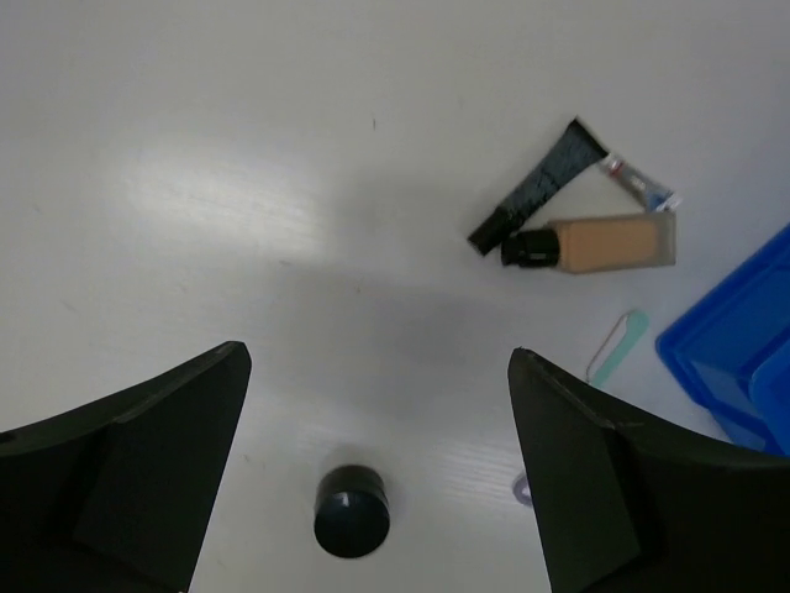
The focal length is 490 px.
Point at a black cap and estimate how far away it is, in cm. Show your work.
Pixel: (531, 247)
Edge pixels: (501, 248), (559, 248)
Size in pixels = 559 − 501 = 58 px
Physical size ≈ 3.2 cm
Depth = focal length × physical size / size in pixels = 490 × 3.2 / 58 = 27.0 cm
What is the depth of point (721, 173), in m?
0.30
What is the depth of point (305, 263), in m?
0.29
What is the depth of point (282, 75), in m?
0.27
